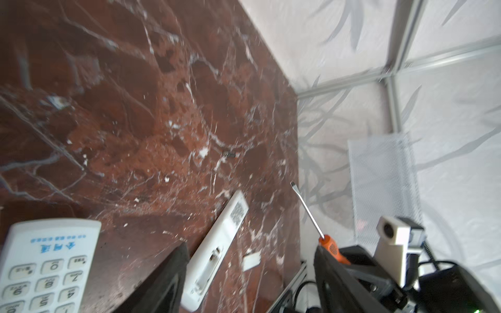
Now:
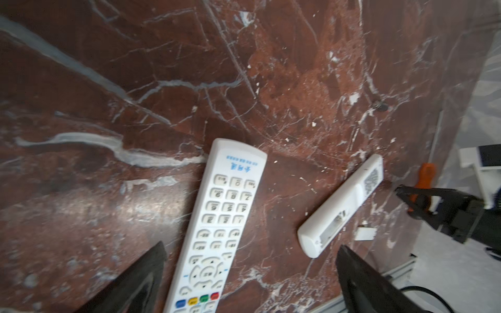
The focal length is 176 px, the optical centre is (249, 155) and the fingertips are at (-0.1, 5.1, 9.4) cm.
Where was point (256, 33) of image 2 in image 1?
[75, 113]
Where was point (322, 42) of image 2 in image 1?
[159, 115]
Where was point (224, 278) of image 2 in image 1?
out of view
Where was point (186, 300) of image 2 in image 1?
out of view
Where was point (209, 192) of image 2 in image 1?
[1, 293]
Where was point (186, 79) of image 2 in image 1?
out of view
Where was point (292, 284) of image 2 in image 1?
out of view
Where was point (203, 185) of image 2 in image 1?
out of view
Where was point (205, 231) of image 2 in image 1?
out of view
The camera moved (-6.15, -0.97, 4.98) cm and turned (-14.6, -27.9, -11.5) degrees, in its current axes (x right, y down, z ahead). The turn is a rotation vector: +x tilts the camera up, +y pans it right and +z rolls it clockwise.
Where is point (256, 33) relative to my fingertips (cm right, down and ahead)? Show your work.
In image 1: (75, 113)
Lens distortion: small
With the camera's turn undone = (75, 113) rotated by (14.6, 27.9, 11.5) degrees = (200, 58)
Parallax in x = 200 − 256 = -56 px
Pixels from centre = 200 − 249 = -49 px
Depth = (focal length × move right − pixels from centre × move ahead) / parallax = (176 × (-6.15) − (-49) × 4.98) / (-56) = (-1082.4 − (-244.02)) / (-56) = -838.38 / (-56) = 15.0 cm
Right of the camera ≈ 0.6 cm
Down from the camera ≈ -9.8 cm
Offset = (right, down, depth) − fingertips = (0.6, -9.8, 15.0) − (-0.1, 5.1, 9.4) = (0.7, -14.9, 5.6) cm
If I closed now, would that point be between the fingertips? no
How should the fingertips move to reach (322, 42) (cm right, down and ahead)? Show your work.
In image 1: (159, 115)
Lens distortion: small
With the camera's turn undone = (159, 115) rotated by (14.6, 27.9, 11.5) degrees = (261, 62)
Parallax in x = 261 − 322 = -61 px
Pixels from centre = 261 − 249 = 12 px
Depth = (focal length × move right − pixels from centre × move ahead) / parallax = (176 × (-6.15) − 12 × 4.98) / (-61) = (-1082.4 − 59.76) / (-61) = -1142.16 / (-61) = 18.7 cm
Right of the camera ≈ 7.8 cm
Down from the camera ≈ -11.3 cm
Offset = (right, down, depth) − fingertips = (7.8, -11.3, 18.7) − (-0.1, 5.1, 9.4) = (7.9, -16.4, 9.3) cm
If I closed now, would that point be between the fingertips? no
